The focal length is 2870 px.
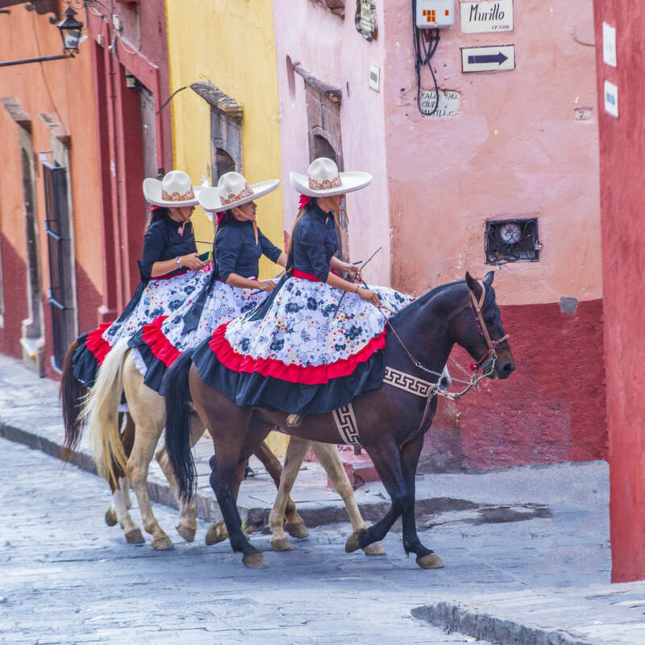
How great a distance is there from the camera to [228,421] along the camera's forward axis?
57.4 feet

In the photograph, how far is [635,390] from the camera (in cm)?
1451

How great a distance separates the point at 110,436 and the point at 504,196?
343 cm

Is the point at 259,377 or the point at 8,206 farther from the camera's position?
the point at 8,206

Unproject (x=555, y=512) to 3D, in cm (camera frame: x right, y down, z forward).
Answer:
(157, 128, 1933)

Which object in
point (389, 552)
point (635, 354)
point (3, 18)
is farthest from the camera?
point (3, 18)

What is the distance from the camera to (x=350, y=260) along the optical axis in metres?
22.5

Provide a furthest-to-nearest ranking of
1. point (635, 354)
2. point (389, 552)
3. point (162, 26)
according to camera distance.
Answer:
point (162, 26) → point (389, 552) → point (635, 354)

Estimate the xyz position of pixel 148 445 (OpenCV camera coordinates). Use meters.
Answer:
(-1.16, 0.82, 19.14)

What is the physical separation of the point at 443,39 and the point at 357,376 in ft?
13.8

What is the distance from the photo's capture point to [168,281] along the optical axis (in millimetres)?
19641

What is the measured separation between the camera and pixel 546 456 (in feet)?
67.6

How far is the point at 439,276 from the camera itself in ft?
67.4

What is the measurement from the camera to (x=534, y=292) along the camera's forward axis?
2052cm

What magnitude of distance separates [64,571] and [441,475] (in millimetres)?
3903

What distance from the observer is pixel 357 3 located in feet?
68.9

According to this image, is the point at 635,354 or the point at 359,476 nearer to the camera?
the point at 635,354

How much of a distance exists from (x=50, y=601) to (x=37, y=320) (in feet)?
88.3

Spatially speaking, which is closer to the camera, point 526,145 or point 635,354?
point 635,354

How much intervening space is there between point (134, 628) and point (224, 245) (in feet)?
16.8

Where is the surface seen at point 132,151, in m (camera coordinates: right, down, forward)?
(-2.22, -2.00, 33.56)

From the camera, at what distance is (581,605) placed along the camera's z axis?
11.7m

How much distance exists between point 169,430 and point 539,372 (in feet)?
12.1
